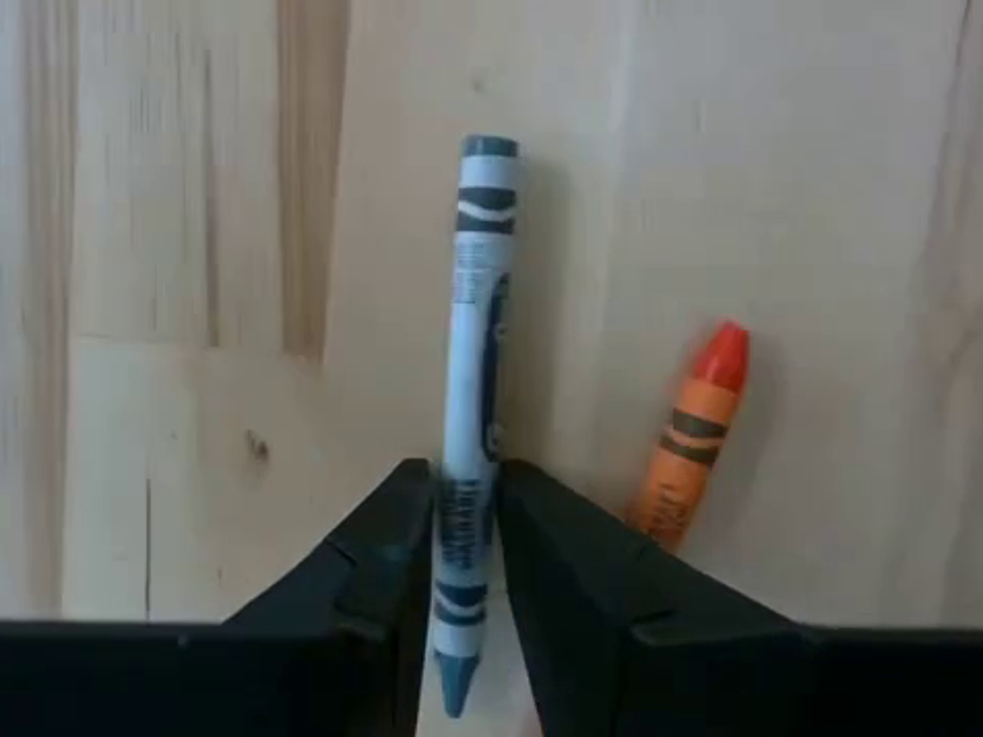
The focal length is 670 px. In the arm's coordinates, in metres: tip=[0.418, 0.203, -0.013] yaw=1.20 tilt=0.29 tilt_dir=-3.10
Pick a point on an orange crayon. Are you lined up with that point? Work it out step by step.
Orange crayon: pixel (692, 438)
Going straight down, the gripper lands at: (474, 493)
Gap right in the picture: about 0.029 m
Gap up in the picture: about 0.013 m
Picture right, in the arm's axes = (cos(yaw), sin(yaw)) = (cos(1.20), sin(1.20)) = (0.362, 0.932)
Picture up, in the arm's axes = (-sin(yaw), cos(yaw)) = (-0.932, 0.362)
Move = gap right * picture right + gap up * picture up = 0.029 * (0.362, 0.932) + 0.013 * (-0.932, 0.362) = (-0.002, 0.032) m
Target = tip + move = (0.418, 0.203) + (-0.002, 0.032) = (0.416, 0.235) m
Length of the move = sqrt((-0.002)^2 + 0.032^2) = 0.032 m
Lined up (within 0.02 m)? 0.032 >= 0.02, so no
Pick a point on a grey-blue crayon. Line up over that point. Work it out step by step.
Grey-blue crayon: pixel (469, 354)
Going straight down, the gripper lands at: (474, 493)
Gap right in the picture: about -0.001 m
Gap up in the picture: about 0.024 m
Picture right, in the arm's axes = (cos(yaw), sin(yaw)) = (cos(1.20), sin(1.20)) = (0.362, 0.932)
Picture up, in the arm's axes = (-sin(yaw), cos(yaw)) = (-0.932, 0.362)
Move = gap right * picture right + gap up * picture up = -0.001 * (0.362, 0.932) + 0.024 * (-0.932, 0.362) = (-0.023, 0.008) m
Target = tip + move = (0.418, 0.203) + (-0.023, 0.008) = (0.395, 0.211) m
Length of the move = sqrt((-0.023)^2 + 0.008^2) = 0.024 m
Already lined up (within 0.02 m)? 0.024 >= 0.02, so no
